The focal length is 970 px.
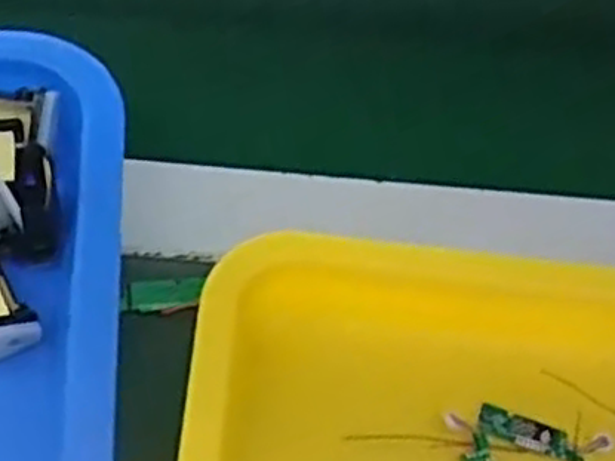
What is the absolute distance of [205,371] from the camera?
13.89 inches

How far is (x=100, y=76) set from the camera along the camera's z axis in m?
0.402

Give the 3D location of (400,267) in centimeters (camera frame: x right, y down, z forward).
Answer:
(3.6, 1.4, 38.2)

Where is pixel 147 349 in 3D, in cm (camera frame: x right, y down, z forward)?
(-6.4, 4.7, 38.3)

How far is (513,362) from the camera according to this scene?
1.270 feet

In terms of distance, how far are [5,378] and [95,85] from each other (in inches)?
4.96

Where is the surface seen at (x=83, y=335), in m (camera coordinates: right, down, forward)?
(-0.080, 0.038, 0.343)

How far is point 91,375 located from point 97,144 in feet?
0.337

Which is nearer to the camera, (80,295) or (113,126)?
(80,295)

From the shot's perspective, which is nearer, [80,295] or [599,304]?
[80,295]

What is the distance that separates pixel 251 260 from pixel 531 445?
0.423 feet

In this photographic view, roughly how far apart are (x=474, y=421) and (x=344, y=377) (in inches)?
2.07

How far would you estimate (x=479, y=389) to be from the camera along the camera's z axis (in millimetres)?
387

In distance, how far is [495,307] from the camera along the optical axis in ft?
1.280

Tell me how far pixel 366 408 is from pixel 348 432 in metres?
0.011

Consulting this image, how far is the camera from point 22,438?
355 millimetres

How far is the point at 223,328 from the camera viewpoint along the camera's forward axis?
14.21 inches

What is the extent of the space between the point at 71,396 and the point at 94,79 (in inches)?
5.51

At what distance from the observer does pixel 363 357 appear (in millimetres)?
377

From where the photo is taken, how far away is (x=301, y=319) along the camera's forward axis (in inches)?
14.73
